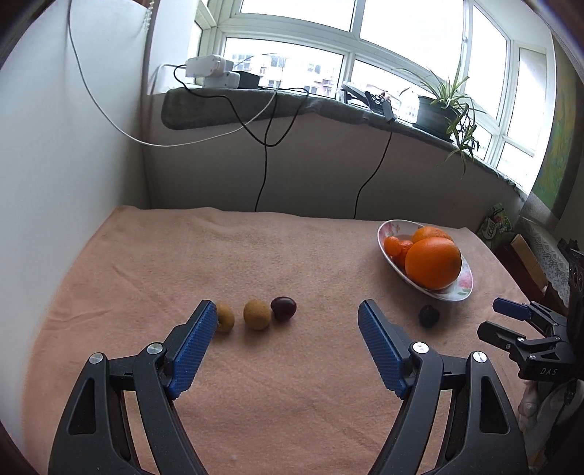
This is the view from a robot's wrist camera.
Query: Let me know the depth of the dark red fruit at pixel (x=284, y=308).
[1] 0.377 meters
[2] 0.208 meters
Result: [2]
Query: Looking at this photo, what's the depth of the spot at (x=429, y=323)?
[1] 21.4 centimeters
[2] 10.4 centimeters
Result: [1]
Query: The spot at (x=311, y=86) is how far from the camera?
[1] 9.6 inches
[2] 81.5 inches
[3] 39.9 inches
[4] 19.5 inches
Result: [3]
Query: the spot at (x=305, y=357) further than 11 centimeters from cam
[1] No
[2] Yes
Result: [2]
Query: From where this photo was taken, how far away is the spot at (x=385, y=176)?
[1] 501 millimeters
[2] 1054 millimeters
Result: [1]
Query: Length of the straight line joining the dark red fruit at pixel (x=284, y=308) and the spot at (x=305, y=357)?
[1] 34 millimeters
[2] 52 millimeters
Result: [2]
